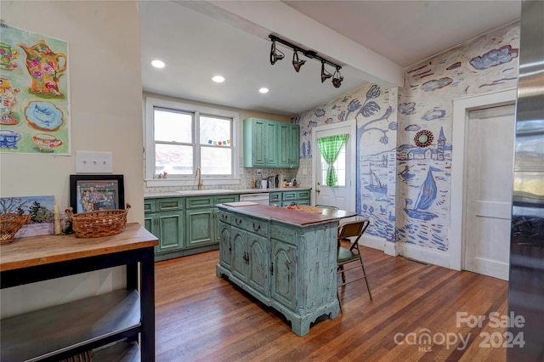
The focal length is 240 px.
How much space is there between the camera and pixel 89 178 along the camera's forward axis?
1305mm

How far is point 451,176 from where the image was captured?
10.4 feet

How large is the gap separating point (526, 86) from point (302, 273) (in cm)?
163

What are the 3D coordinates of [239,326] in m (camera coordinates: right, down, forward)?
(-0.27, 1.20, 1.97)

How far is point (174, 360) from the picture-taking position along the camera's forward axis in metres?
1.61

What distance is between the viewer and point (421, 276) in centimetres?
294

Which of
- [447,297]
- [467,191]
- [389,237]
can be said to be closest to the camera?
[447,297]

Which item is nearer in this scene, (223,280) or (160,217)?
(223,280)

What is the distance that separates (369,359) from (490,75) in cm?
340

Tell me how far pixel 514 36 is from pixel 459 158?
4.66 ft

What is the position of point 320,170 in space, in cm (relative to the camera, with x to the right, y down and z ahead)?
(100, -22, 496)

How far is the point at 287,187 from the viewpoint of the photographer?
5.27m

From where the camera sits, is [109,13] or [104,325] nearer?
[104,325]

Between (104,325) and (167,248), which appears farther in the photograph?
(167,248)

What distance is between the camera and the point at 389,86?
11.6 feet

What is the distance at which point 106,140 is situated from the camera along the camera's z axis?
1372 mm

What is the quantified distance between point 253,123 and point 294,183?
5.60 ft

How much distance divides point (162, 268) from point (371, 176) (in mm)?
3466

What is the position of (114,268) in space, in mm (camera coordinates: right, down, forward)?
(-923, 515, 1397)

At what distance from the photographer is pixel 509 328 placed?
73 centimetres

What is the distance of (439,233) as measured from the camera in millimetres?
3312

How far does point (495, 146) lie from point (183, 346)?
3940 mm

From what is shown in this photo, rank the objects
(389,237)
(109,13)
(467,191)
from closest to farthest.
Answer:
(109,13), (467,191), (389,237)
